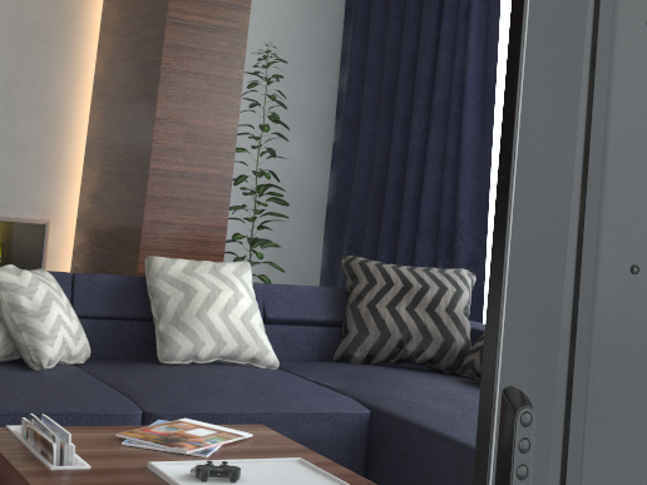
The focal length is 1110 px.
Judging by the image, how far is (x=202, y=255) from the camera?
18.3 feet

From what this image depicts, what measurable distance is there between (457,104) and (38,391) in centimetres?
320

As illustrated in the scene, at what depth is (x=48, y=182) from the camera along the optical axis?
6337 mm

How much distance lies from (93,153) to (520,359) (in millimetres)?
5451

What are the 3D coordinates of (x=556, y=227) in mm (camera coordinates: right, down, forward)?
(194, -13, 939)

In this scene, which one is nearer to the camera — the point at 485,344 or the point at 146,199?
the point at 485,344

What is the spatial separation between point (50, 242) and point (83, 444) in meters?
3.74

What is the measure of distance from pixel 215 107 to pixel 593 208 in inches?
186

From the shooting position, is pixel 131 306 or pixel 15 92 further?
pixel 15 92

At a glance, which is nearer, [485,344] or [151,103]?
[485,344]

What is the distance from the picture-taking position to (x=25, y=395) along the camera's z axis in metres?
3.44

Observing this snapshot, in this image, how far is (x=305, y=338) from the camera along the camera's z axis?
477cm

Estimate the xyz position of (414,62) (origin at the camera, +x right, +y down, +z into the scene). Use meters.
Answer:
(0.53, -1.05, 6.39)

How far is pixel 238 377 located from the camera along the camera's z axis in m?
4.07

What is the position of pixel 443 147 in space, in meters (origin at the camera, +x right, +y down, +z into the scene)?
(0.66, -0.52, 6.09)

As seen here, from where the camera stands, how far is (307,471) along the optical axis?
276 centimetres

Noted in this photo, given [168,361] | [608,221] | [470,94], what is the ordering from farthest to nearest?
[470,94]
[168,361]
[608,221]

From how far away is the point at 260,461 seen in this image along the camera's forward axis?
2791mm

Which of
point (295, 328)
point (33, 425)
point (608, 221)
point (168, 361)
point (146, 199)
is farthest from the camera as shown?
point (146, 199)

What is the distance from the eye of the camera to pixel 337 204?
23.0ft

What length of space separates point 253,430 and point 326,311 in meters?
1.72

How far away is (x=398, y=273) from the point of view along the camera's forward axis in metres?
4.85

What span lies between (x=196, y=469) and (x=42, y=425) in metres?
0.42
